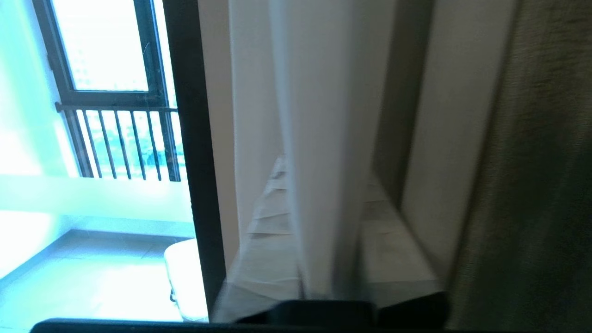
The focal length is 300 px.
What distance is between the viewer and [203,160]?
0.435m

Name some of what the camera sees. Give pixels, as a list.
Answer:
- curtains (323, 138)

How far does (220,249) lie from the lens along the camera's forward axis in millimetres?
473
